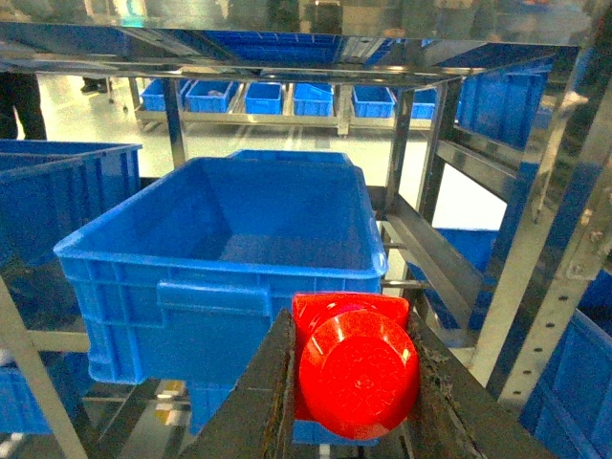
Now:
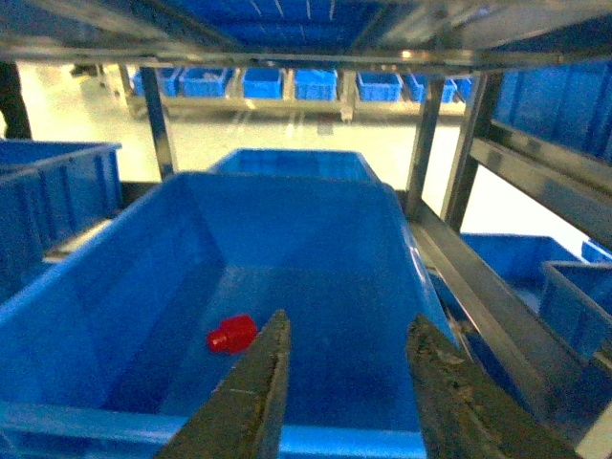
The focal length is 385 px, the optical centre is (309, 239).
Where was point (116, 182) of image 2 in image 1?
[136, 177]
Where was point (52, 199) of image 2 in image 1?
[89, 184]
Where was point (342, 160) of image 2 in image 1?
[330, 158]
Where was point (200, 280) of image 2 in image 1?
[211, 243]
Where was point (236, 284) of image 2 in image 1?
[240, 246]
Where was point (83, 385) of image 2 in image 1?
hidden
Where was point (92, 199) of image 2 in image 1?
[117, 188]
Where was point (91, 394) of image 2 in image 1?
hidden
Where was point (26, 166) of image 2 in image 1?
[72, 155]
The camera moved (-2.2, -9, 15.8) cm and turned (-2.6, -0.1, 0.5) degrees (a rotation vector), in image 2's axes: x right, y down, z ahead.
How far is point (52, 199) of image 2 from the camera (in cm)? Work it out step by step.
In image 1: (89, 184)
Lens distortion: small
Without the rotation = (89, 184) rotated by (2.6, 0.1, -0.5) degrees = (88, 168)
Disparity in x = 88 - 52 = 36 px
Pixels from centre = 88 - 309 = -221 px
Depth = (focal length * move right - pixels from centre * move ahead) / disparity = (385 * (-2.2) - (-221) * 15.8) / 36 = (-847 - (-3491.8)) / 36 = 2644.8 / 36 = 73.5 cm
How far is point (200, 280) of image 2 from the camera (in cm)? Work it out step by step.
In image 1: (211, 243)
Lens distortion: small
Without the rotation = (211, 243) rotated by (2.6, 0.1, -0.5) degrees = (212, 226)
Disparity in y = 226 - 280 = -54 px
Pixels from centre = 226 - 239 = -13 px
Depth = (focal length * move down - pixels from centre * move ahead) / disparity = (385 * (-9) - (-13) * 15.8) / (-54) = (-3465 - (-205.4)) / (-54) = -3259.6 / (-54) = 60.4 cm
